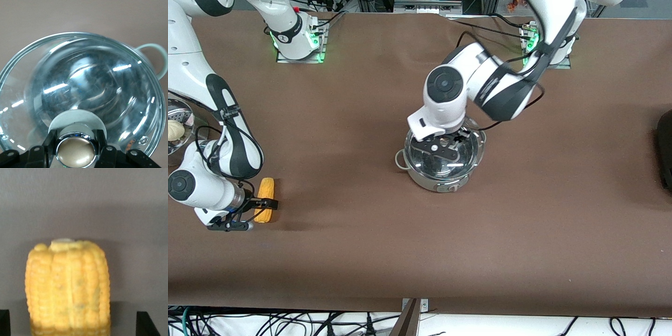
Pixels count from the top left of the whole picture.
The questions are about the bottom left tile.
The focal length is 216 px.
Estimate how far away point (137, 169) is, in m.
0.145
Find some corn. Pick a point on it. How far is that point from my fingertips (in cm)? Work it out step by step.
Where the fingertips would meet: pixel (75, 316), depth ≈ 16.4 cm
Corn: pixel (68, 292), depth ≈ 11.4 cm
Ahead = object depth − fingertip depth = 11.4 − 16.4 = -5.0 cm
Right of the fingertips ≈ 0.0 cm
Down from the fingertips ≈ -3.1 cm
Total distance = √(ahead² + right² + down²) = √((-5.0)² + 0.0² + (-3.1)²) = 5.9 cm
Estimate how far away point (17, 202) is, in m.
0.151
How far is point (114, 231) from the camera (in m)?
0.153
